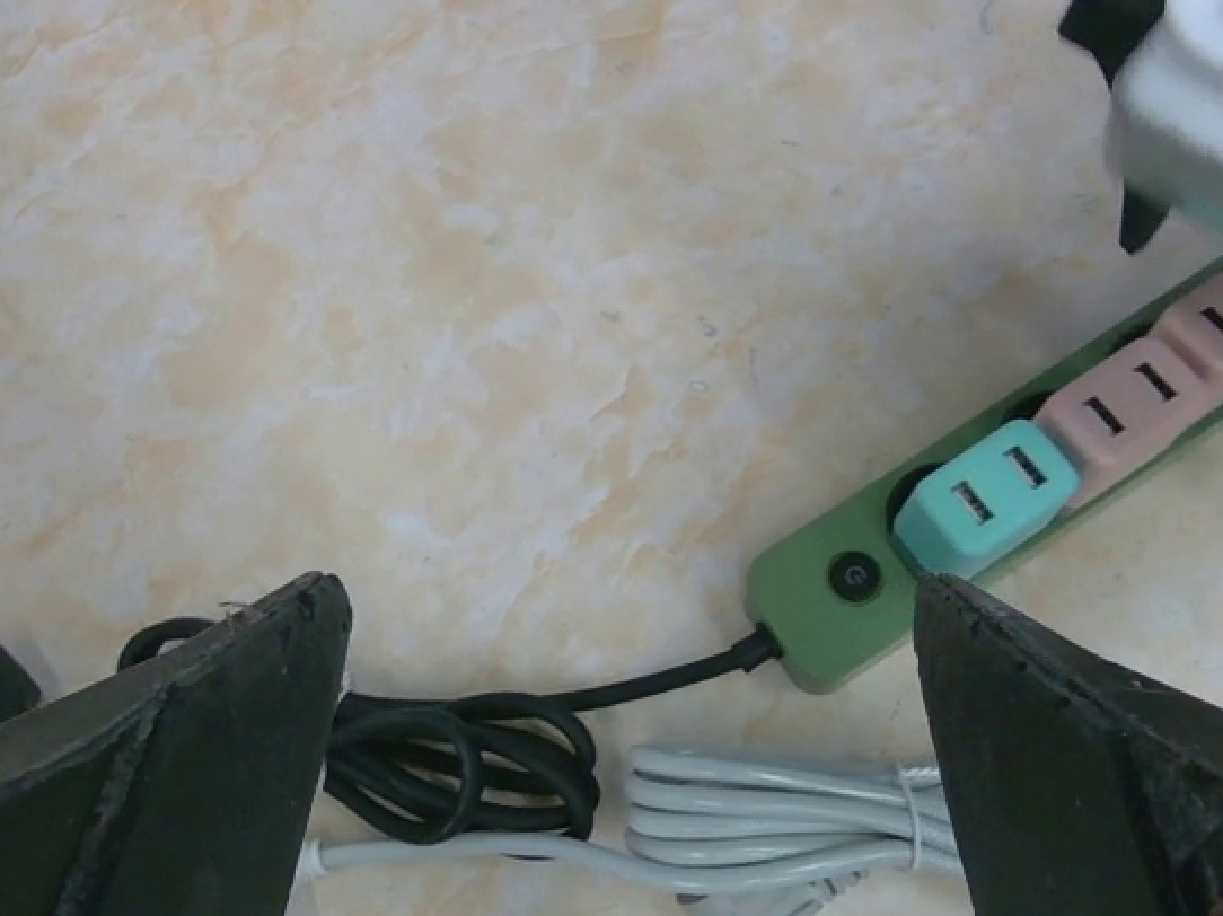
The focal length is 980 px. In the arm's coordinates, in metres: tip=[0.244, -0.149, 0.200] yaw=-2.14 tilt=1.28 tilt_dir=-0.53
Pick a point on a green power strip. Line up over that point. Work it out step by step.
Green power strip: pixel (826, 585)
Where the gripper would land: (708, 746)
Gap right in the image ≈ 0.039 m
Gap up in the image ≈ 0.047 m
Image right, in the arm's axes = (cos(yaw), sin(yaw)) = (cos(-2.14), sin(-2.14)) = (-0.539, -0.842)
Image up, in the arm's axes = (-sin(yaw), cos(yaw)) = (0.842, -0.539)
Move = gap right × image right + gap up × image up = 0.039 × (-0.539, -0.842) + 0.047 × (0.842, -0.539) = (0.019, -0.058) m
Target = tip + move = (0.244, -0.149) + (0.019, -0.058) = (0.263, -0.207) m
Length of the move = √(0.019² + (-0.058)²) = 0.061 m
Lined up to begin with (within 0.02 m)? 0.061 ≥ 0.02, so no
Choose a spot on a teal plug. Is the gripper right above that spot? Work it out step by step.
Teal plug: pixel (1000, 490)
Where the gripper would land: (708, 746)
Gap right in the image ≈ 0.083 m
Gap up in the image ≈ 0.057 m
Image right, in the arm's axes = (cos(yaw), sin(yaw)) = (cos(-2.14), sin(-2.14)) = (-0.539, -0.842)
Image up, in the arm's axes = (-sin(yaw), cos(yaw)) = (0.842, -0.539)
Move = gap right × image right + gap up × image up = 0.083 × (-0.539, -0.842) + 0.057 × (0.842, -0.539) = (0.003, -0.101) m
Target = tip + move = (0.244, -0.149) + (0.003, -0.101) = (0.247, -0.250) m
Length of the move = √(0.003² + (-0.101)²) = 0.101 m
Lined up (within 0.02 m)? 0.101 ≥ 0.02, so no
